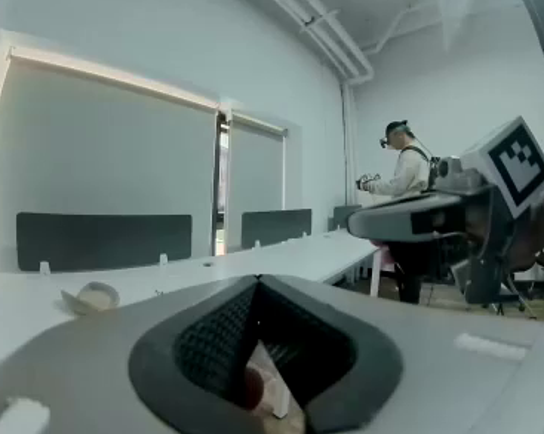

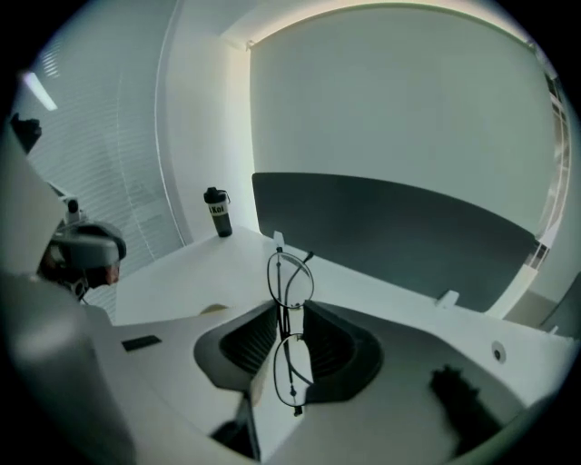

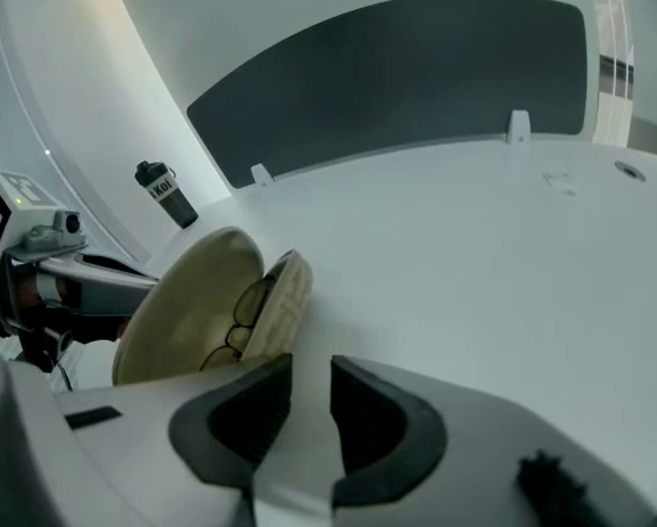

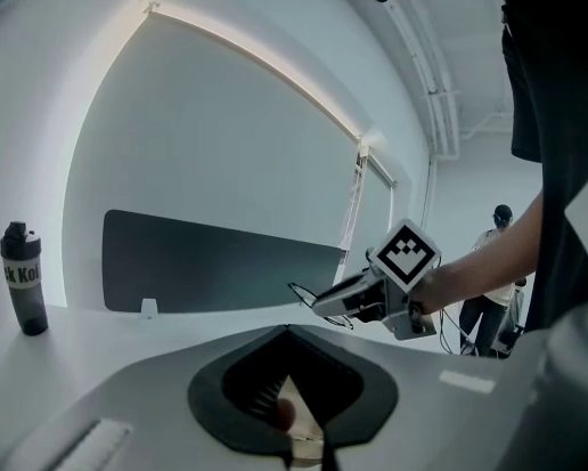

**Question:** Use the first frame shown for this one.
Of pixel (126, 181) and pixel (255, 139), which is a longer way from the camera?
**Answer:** Pixel (255, 139), I'd say.

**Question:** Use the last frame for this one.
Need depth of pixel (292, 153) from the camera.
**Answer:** Somewhere near 2.4 ft.

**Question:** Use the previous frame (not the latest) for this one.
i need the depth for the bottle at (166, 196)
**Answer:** I'd estimate 1.4 ft.

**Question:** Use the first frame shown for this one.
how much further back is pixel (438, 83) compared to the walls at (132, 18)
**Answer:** Pixel (438, 83) sits 4.6 ft further back.

